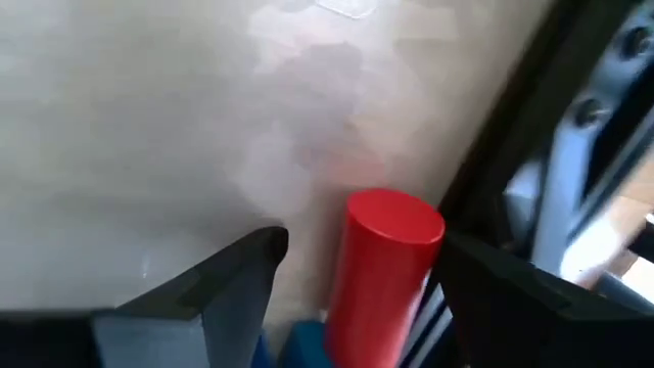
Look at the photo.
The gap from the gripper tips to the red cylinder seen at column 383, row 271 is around 19 millimeters.
